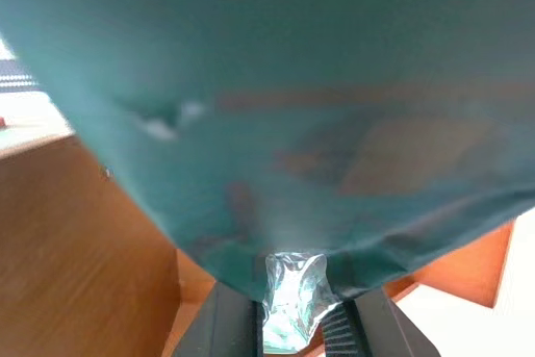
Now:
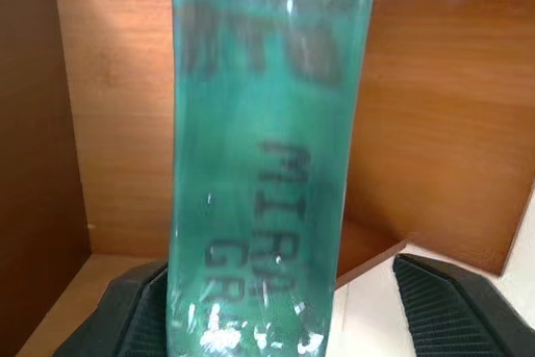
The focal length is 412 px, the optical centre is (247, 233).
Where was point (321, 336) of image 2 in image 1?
moved
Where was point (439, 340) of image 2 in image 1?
on the gripper
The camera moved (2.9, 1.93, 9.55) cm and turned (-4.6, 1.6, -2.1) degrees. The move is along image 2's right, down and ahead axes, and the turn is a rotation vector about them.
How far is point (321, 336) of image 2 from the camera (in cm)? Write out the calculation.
In image 1: it moved, so can't triangulate
Depth by eye ≈ 8.3 cm
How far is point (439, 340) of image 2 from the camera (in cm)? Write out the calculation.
In image 1: it moves with the camera, so can't triangulate
Depth by eye ≈ 8.2 cm
